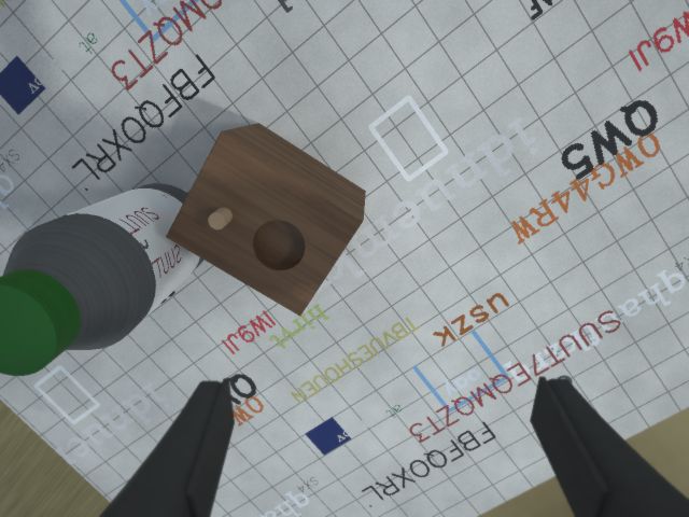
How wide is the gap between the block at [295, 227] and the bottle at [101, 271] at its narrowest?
7 mm
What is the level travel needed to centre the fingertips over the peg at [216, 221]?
65 mm
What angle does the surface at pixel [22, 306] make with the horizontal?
0 deg
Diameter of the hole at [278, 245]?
20 mm
